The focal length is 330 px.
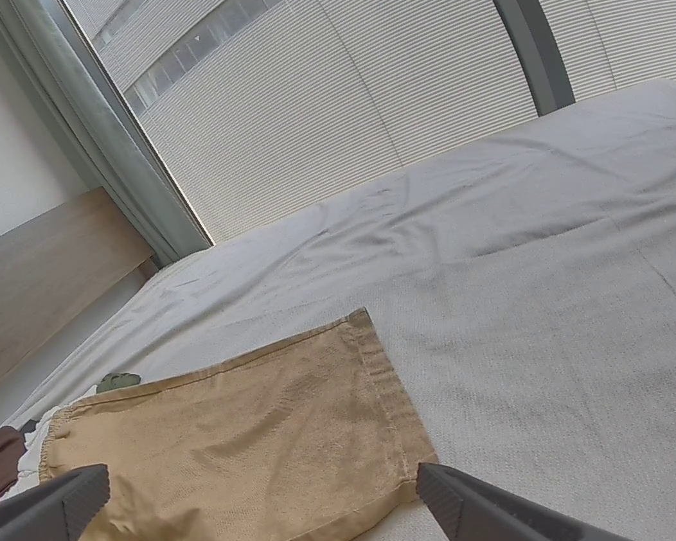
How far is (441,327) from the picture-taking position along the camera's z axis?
0.323 metres

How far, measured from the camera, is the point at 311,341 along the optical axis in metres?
0.383

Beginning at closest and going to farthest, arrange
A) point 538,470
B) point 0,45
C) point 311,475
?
point 538,470, point 311,475, point 0,45

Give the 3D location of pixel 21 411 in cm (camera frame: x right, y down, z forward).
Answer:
(-82.0, 36.8, 57.3)

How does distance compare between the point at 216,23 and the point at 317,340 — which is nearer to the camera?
the point at 317,340

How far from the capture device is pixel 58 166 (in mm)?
1097

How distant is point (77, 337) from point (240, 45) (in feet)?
4.018

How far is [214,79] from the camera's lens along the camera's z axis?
3.679 feet

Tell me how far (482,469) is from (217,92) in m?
1.361

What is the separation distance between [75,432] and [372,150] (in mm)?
1152

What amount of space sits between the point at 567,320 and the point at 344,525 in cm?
23.5

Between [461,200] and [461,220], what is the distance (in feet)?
0.293

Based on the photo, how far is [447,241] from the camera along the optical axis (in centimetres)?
47.2

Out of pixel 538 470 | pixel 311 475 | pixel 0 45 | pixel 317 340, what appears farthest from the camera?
pixel 0 45

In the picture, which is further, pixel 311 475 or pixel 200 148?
pixel 200 148

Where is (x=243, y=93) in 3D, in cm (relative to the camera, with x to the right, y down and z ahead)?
(-32.2, -66.5, 113.3)

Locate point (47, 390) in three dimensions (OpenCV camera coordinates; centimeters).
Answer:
(-76.0, 31.4, 63.2)

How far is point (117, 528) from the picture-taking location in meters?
0.190

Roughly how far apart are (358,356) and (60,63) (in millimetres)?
1536

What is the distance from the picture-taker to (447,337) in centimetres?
30.7

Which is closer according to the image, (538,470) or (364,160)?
(538,470)

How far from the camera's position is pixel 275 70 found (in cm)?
108.1

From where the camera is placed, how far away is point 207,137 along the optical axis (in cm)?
123.3
